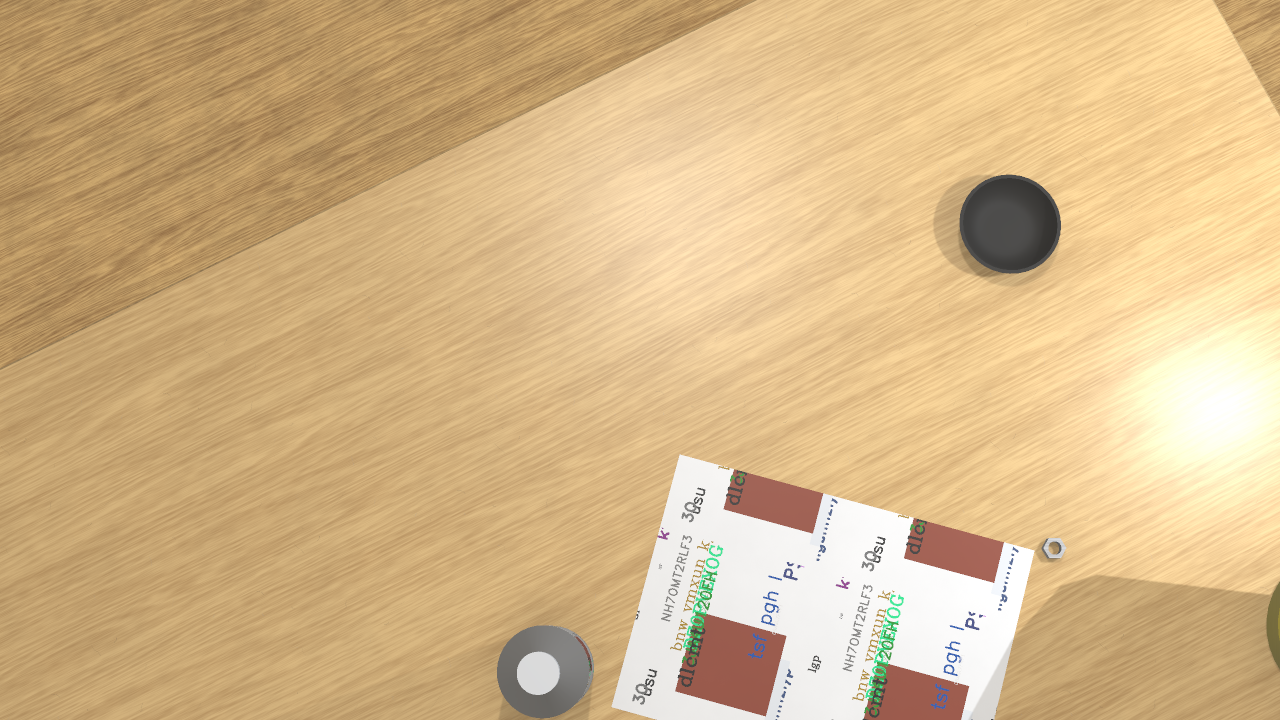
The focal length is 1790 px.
Operator: Of the bowl at (1010, 224) and the bottle at (545, 670), which is a longer way from the camera? Tell me briefly.
Robot: the bowl
Operator: Which of the two, pixel (852, 606) or pixel (26, 191), is further from the camera? Answer in a sentence.
Robot: Pixel (26, 191) is farther.
Operator: Need depth of the nut at (1060, 545) from the camera. I need it in m. Answer in a sentence.
Robot: I'd estimate 1.44 m.
Operator: In terms of distance from the camera, by what margin does pixel (344, 67) exceed pixel (664, 653) (m)? Tell me briefly.
Robot: Close to 0.86 m.
Operator: Between the bottle at (545, 670) and the bowl at (1010, 224), what's the distance (m)? Tell me briefly.
Robot: Around 0.55 m.
